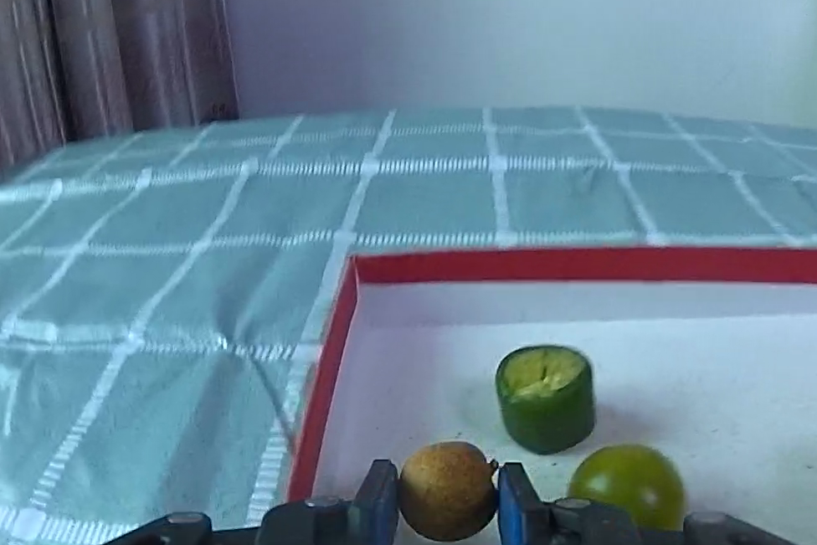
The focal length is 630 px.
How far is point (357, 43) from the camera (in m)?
1.095
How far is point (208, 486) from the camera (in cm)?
19.9
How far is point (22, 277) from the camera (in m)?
0.325
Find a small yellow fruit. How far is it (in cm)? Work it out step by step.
Pixel: (448, 494)
Endpoints: (447, 441), (447, 541)
Span in pixels = 541 - 441 = 100 px
True span: about 2.4 cm
Distance from the camera = focal length * true span / span in pixels = 630 * 2.4 / 100 = 15.1 cm
